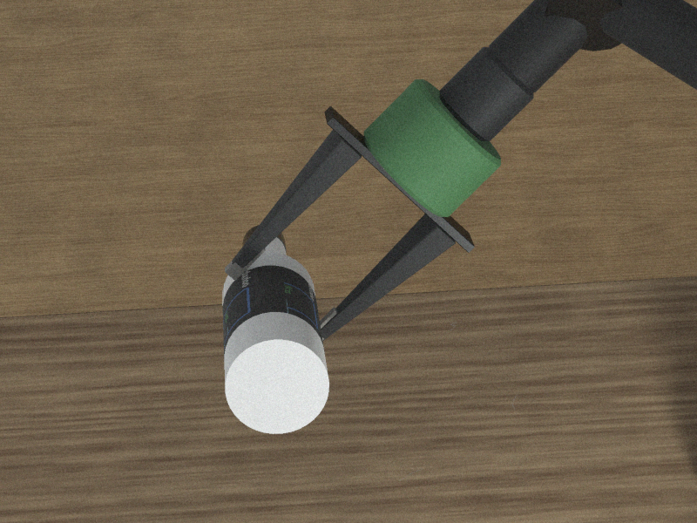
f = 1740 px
Input: What's the z-distance of the bottle seen at 274,343 from the camera? No need to be exact. Answer in a sentence.
Output: From the viewpoint of this photo, the bottle seen at 274,343 is 988 mm away.
Input: how far past the surface at 15,394 is the surface at 126,151, depth-wise
No need to be exact. Answer in a sentence.
Output: Seen from the camera, the surface at 126,151 lies further off than the surface at 15,394 by about 863 mm.
Input: camera-to-surface at 535,279 minus camera-to-surface at 272,250? No need to be exact. Answer in a sentence.
Output: Seen from the camera, the surface at 535,279 lies further off than the surface at 272,250 by about 813 mm.
